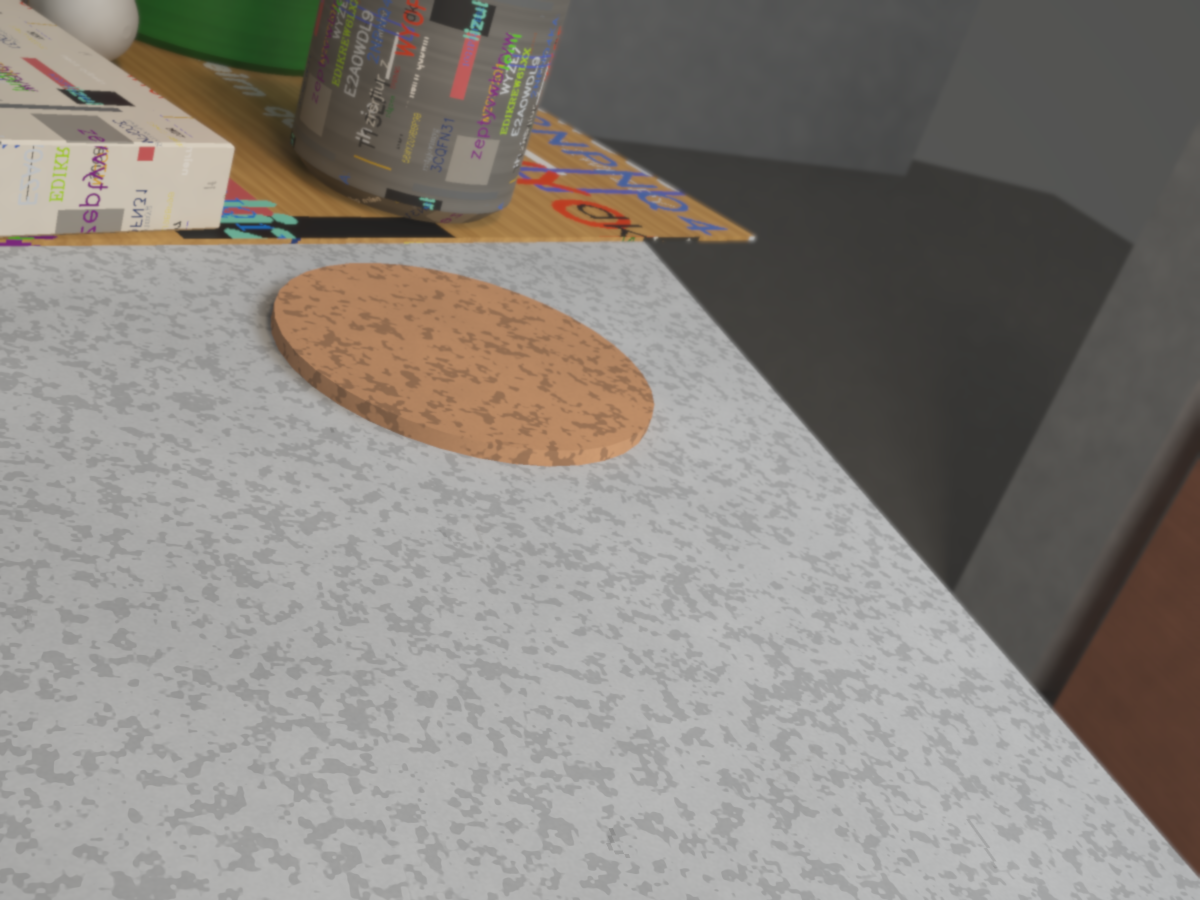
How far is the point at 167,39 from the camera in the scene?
18.35 inches

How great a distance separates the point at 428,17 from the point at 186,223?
88mm

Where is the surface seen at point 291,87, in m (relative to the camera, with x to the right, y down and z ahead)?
(-0.110, -0.130, 0.481)

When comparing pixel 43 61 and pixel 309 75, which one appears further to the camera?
pixel 309 75

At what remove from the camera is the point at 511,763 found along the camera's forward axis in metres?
0.204

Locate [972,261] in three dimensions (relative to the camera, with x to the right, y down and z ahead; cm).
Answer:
(129.5, -65.5, 467.3)

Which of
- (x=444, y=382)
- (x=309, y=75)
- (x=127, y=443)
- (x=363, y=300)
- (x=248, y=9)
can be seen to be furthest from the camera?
(x=248, y=9)

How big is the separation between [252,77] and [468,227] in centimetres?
12.5

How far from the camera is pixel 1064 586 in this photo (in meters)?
2.115

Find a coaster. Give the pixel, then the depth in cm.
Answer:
(461, 364), 31.4 cm

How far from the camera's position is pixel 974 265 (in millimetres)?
4631

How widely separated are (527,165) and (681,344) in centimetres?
13.8

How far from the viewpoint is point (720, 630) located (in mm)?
256

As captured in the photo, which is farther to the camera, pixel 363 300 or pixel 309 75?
pixel 309 75

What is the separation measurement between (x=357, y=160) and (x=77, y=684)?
0.228m

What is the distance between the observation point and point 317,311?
1.033 feet

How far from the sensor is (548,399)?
0.313 metres

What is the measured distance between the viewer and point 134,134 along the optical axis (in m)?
0.319
